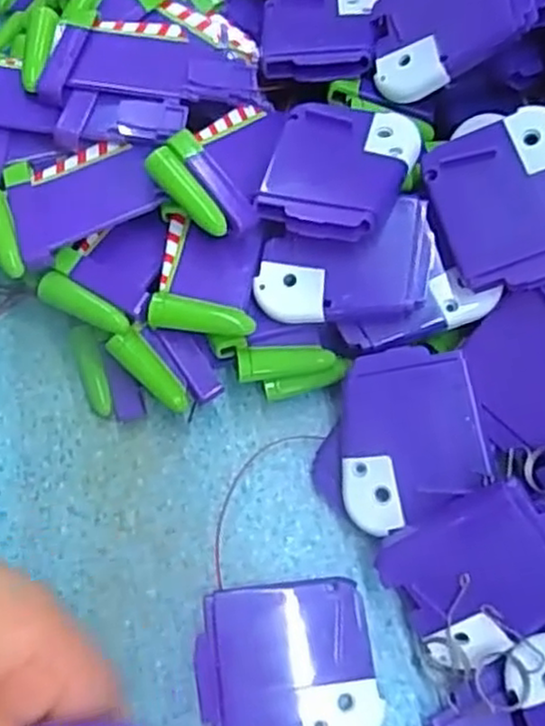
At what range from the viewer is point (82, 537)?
0.279 m

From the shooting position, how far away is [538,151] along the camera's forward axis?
0.251 m

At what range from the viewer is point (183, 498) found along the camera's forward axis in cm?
28.4

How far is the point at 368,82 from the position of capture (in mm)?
284

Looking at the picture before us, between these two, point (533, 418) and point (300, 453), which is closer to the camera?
point (533, 418)

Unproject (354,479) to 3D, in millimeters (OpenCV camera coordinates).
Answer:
(29, 41, 263)

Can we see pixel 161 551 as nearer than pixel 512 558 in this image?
No

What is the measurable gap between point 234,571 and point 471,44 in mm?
216

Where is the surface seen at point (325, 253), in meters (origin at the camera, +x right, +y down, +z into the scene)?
(0.019, -0.040, 0.262)

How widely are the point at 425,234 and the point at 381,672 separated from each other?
156 millimetres

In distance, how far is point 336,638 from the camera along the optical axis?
0.869ft

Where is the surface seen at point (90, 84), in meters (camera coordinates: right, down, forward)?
(-0.071, -0.109, 0.268)

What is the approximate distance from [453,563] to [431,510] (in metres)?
0.018

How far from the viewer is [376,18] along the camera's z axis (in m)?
0.288

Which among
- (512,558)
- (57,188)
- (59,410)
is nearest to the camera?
(512,558)

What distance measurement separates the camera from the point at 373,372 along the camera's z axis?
0.265 metres

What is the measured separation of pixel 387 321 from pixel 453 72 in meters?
0.099

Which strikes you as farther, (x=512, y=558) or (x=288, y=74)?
(x=288, y=74)

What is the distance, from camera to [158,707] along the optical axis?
262 mm

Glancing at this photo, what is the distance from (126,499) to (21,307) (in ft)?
0.313

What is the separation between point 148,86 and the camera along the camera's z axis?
0.273 m

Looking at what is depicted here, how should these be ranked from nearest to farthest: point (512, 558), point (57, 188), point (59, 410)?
1. point (512, 558)
2. point (57, 188)
3. point (59, 410)
